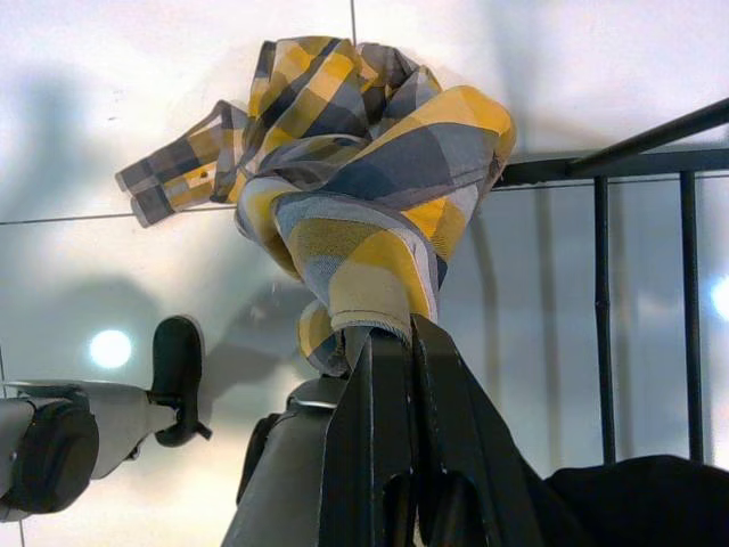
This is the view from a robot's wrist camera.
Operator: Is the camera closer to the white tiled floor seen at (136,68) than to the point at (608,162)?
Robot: No
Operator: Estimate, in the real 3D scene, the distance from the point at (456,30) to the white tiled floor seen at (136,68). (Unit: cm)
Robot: 46 centimeters
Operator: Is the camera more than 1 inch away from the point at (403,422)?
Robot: Yes
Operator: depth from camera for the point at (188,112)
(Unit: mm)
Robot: 663 millimeters
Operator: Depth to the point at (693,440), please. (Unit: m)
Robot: 0.66 meters
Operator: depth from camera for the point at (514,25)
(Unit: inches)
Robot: 26 inches
